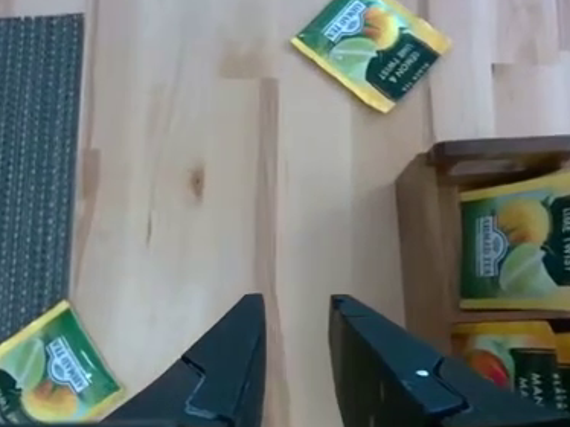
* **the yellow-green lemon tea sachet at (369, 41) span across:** 7.5 centimeters
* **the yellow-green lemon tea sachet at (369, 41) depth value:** 30.6 centimeters
